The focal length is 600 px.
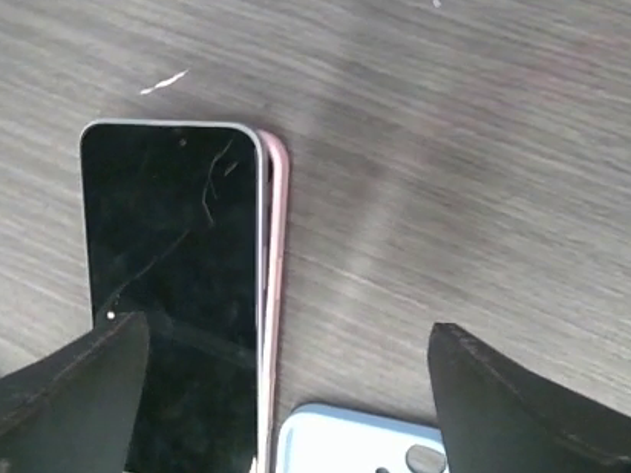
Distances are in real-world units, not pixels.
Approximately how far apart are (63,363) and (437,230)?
153 mm

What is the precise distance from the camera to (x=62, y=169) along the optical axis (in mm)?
267

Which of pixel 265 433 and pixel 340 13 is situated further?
pixel 265 433

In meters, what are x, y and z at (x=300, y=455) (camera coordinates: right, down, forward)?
(-0.006, 0.094, 0.253)

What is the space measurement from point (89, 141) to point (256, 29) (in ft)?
0.26

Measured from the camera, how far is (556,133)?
0.21 metres

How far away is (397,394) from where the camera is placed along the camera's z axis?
0.786ft

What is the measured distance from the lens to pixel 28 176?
10.74 inches

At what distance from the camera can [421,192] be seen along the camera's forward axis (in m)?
0.23

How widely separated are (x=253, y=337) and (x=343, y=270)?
0.04 m

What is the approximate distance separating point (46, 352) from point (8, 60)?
13.7 cm

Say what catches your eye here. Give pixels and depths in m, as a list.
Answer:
- pink case (274, 293): 0.240 m

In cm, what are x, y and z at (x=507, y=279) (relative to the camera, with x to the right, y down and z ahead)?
(7.0, 1.6, 22.2)

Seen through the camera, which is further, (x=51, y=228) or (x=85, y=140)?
(x=51, y=228)

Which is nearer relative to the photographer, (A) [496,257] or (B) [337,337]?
(A) [496,257]

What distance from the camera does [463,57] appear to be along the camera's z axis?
0.21 metres

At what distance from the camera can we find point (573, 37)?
205mm

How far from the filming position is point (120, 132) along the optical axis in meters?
0.23
